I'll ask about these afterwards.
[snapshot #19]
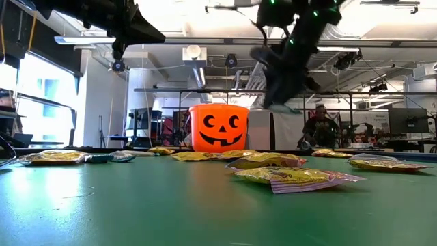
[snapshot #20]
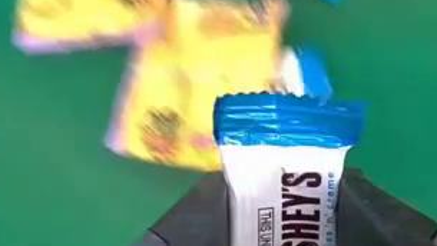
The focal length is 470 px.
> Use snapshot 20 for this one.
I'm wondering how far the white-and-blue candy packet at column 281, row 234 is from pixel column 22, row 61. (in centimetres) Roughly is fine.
~20 centimeters
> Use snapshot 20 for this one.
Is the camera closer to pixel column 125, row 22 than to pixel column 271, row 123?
no
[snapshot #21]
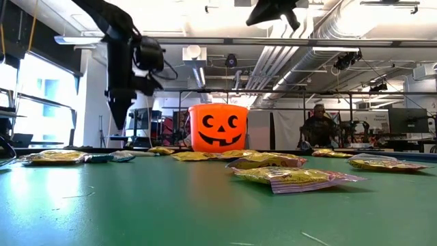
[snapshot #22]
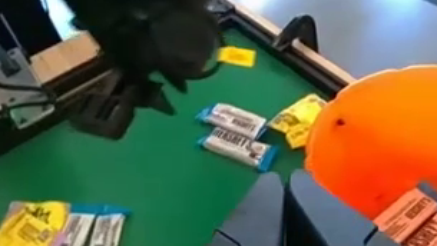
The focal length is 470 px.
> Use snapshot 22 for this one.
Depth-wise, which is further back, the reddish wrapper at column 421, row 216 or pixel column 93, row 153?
pixel column 93, row 153
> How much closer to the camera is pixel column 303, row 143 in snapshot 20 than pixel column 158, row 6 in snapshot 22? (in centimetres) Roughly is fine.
24 centimeters
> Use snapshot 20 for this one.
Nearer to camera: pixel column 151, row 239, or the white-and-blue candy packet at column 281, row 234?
pixel column 151, row 239
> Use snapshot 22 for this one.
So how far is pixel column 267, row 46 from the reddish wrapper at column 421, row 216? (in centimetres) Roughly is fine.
~32 centimeters
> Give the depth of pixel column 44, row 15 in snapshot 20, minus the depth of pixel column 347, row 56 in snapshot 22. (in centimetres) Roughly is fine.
-168 centimeters
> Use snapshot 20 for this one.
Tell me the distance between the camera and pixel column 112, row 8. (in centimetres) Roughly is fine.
~24 centimeters
